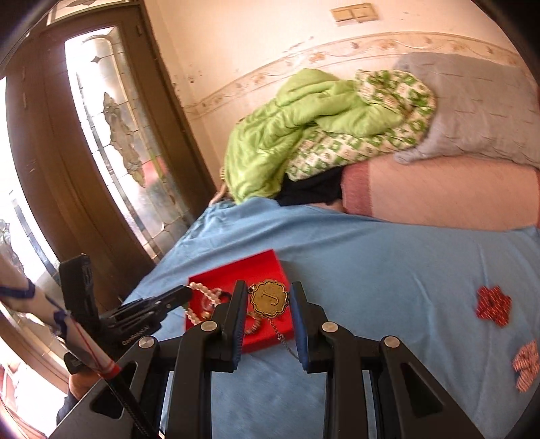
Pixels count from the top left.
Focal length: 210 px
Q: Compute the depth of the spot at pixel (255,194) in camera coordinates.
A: 74.1 centimeters
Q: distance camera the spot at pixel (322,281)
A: 42.6 centimeters
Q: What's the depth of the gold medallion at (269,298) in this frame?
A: 11.7 centimeters
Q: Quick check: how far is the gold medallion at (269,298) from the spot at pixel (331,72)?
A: 85.0 centimeters
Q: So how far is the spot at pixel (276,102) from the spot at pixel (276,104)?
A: 1.0 centimeters
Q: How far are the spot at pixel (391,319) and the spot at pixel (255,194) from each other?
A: 59.4 centimeters
